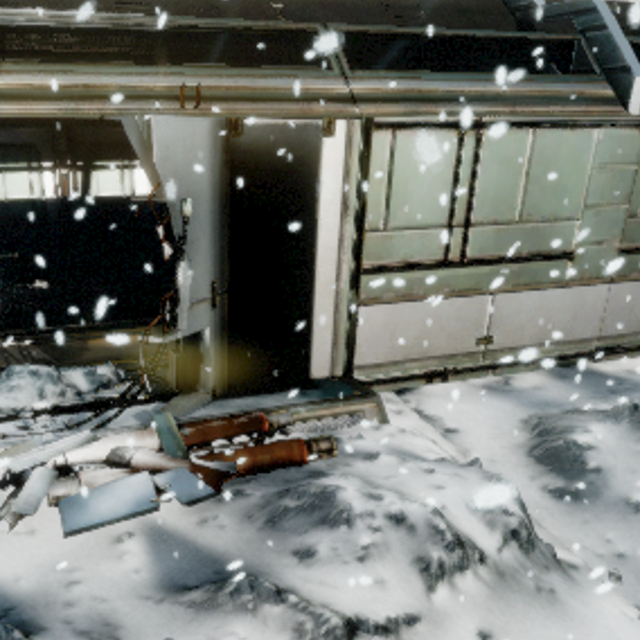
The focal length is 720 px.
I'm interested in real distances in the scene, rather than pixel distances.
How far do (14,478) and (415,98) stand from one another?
579 centimetres

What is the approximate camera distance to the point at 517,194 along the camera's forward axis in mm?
8992

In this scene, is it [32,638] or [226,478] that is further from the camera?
[226,478]

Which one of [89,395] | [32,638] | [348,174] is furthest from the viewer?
[348,174]

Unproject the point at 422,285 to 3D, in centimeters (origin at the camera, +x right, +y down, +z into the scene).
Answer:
(110, -30, 867)

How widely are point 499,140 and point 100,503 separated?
583cm

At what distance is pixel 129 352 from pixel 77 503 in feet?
18.1

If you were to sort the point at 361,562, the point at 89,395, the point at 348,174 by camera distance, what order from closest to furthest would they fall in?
the point at 361,562
the point at 89,395
the point at 348,174

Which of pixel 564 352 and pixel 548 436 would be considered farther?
pixel 564 352

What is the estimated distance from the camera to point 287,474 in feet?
20.6

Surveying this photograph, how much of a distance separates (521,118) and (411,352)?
8.78 ft

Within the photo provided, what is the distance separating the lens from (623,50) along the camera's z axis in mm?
9963

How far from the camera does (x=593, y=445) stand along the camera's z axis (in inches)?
293

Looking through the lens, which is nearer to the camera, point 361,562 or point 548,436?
point 361,562

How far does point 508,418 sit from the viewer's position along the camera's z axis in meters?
8.30

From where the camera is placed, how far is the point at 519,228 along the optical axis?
9.13m

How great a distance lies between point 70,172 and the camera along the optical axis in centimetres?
1438

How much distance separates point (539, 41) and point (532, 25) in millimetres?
648

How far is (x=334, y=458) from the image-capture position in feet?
21.8

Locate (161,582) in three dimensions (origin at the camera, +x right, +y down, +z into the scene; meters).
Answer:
(-1.15, 1.90, 4.87)

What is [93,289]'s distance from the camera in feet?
43.8

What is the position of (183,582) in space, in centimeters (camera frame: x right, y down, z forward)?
(-98, 189, 486)

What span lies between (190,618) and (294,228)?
4.60 metres
